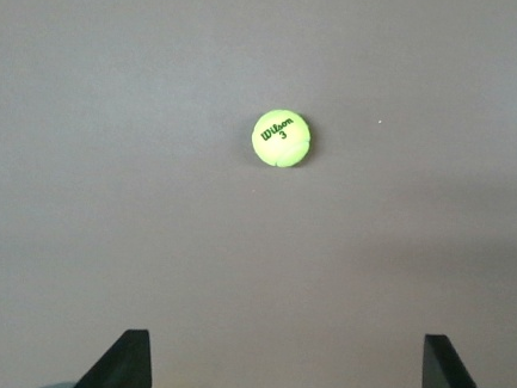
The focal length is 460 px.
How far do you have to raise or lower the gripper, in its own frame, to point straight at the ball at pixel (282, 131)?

Up: 91 mm

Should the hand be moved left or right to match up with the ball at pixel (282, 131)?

Left

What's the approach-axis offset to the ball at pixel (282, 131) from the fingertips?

373 mm

